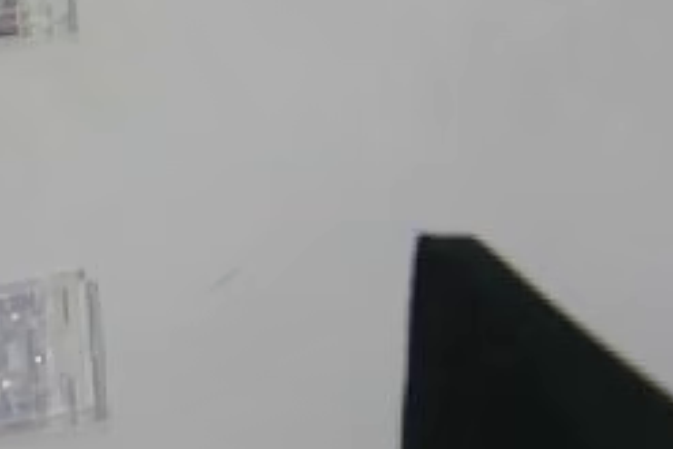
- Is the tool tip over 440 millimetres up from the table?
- No
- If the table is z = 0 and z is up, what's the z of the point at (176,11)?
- 0 millimetres
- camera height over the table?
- 321 millimetres
